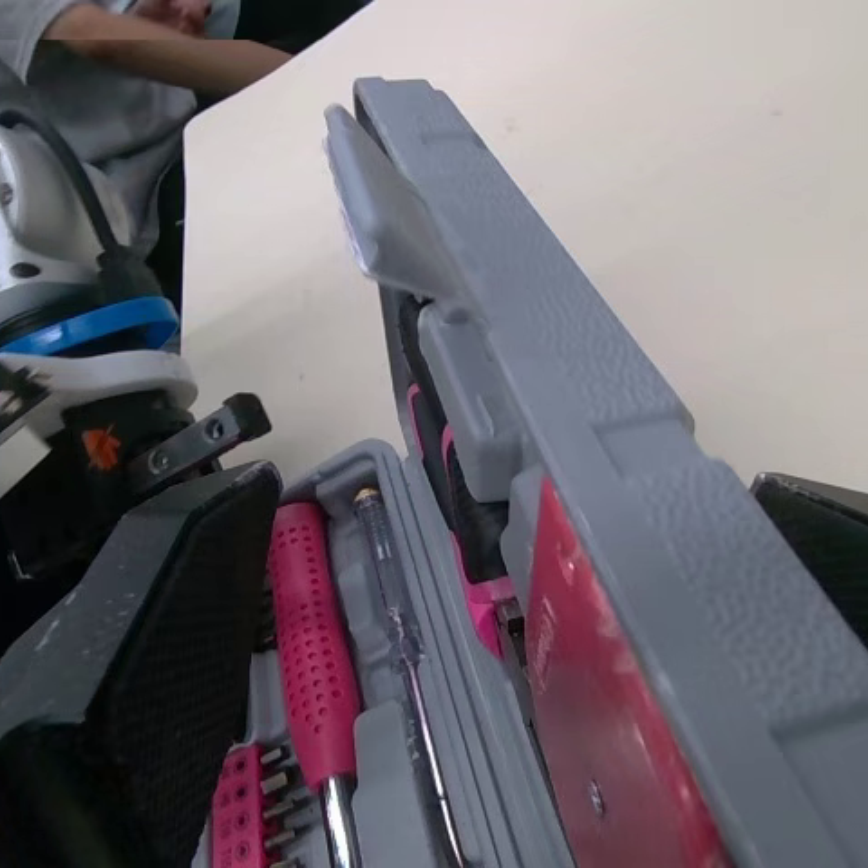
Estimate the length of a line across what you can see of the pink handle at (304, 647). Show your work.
Physical size ≈ 2.1 cm
Endpoints: (280, 651), (345, 641)
Size in pixels = √((345 − 280)² + (651 − 641)²) = 66 px
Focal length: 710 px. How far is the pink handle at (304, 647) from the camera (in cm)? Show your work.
Distance = focal length × physical size / size in pixels = 710 × 2.1 / 66 = 22.6 cm
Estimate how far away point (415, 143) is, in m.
0.119
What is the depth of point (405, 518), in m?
0.234
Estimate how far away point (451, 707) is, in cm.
19.7
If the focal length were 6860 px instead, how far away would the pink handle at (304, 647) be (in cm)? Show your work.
Distance = focal length × physical size / size in pixels = 6860 × 2.1 / 66 = 218.3 cm
